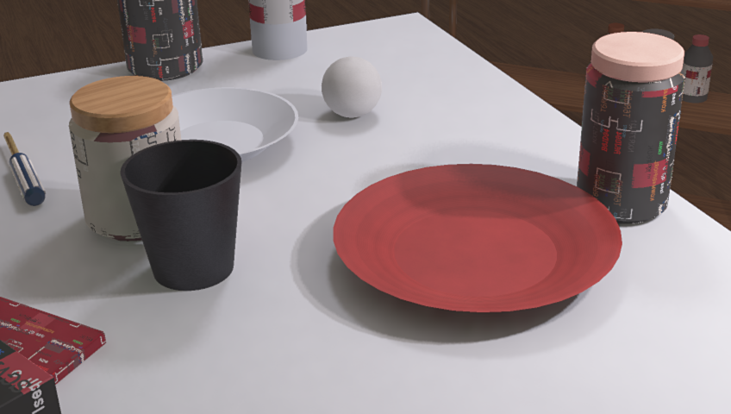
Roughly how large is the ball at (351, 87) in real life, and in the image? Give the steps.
Physical size: about 5.5 cm
Edge pixels: (351, 56), (351, 116)
Size in the image = 116 - 56 = 60 px
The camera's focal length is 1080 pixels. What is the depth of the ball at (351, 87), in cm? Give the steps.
Distance from the camera = focal length * physical size / size in the image = 1080 * 5.5 / 60 = 99.0 cm
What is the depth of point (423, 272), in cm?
77.4
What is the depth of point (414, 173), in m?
0.868
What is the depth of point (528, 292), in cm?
74.2
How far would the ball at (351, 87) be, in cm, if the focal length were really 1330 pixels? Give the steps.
Distance from the camera = focal length * physical size / size in the image = 1330 * 5.5 / 60 = 121.9 cm
